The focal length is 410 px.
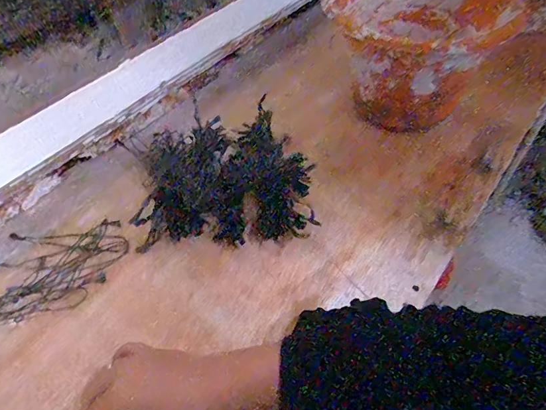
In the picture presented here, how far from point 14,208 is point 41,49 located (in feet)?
7.196

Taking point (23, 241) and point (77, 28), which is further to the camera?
point (77, 28)

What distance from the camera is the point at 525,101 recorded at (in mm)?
474

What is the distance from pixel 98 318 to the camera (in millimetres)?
440

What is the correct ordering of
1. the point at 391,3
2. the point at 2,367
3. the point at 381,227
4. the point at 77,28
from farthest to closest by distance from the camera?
the point at 77,28, the point at 391,3, the point at 381,227, the point at 2,367

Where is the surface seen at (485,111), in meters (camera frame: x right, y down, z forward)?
(0.274, -0.120, 0.523)

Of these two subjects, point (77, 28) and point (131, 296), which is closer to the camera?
point (131, 296)

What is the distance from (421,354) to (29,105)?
2651 millimetres

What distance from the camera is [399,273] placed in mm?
462

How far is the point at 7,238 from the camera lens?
20.06 inches

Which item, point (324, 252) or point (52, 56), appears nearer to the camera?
point (324, 252)

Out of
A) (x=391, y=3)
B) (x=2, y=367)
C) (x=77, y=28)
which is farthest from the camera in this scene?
(x=77, y=28)

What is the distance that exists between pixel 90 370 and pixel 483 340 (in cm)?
36.5

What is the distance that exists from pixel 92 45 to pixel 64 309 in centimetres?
240.6

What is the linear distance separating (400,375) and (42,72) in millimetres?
2613

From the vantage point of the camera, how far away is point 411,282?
1.486ft

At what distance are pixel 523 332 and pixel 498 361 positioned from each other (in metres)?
0.035

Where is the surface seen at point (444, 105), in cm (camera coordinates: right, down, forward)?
(22.6, -13.1, 54.0)

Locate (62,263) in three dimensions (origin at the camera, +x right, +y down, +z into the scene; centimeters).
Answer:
(-24.1, 6.8, 48.8)

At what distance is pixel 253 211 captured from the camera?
51.5cm

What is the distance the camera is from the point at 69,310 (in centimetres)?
44.7

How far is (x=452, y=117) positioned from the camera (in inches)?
21.68

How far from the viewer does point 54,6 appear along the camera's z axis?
86.82 inches
